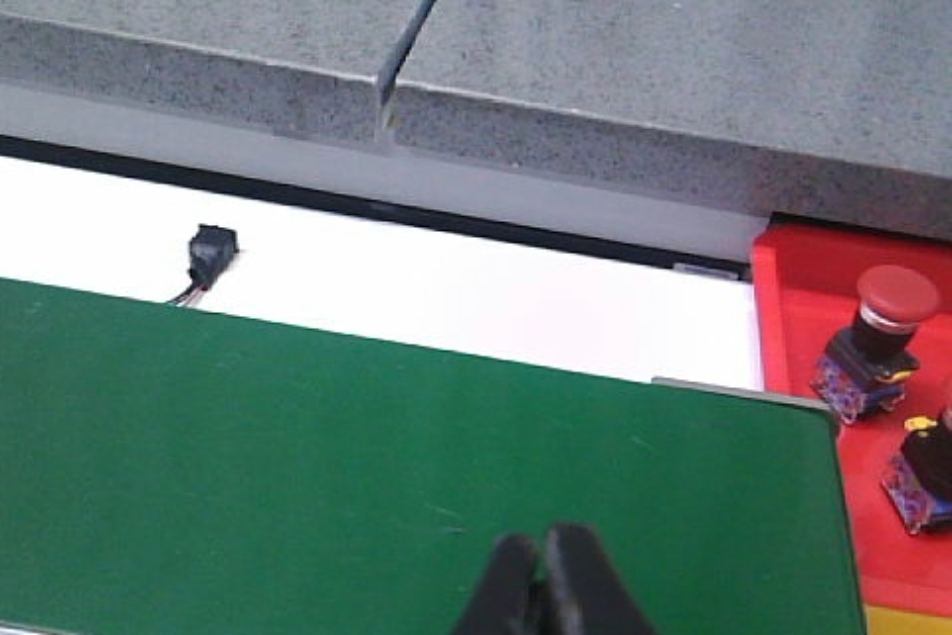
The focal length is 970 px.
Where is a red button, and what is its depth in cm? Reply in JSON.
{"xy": [893, 293], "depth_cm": 45.4}
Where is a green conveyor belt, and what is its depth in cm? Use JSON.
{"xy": [141, 473], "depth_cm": 34.1}
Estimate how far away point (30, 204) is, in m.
0.557
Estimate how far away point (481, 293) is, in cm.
54.5
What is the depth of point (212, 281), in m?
0.523
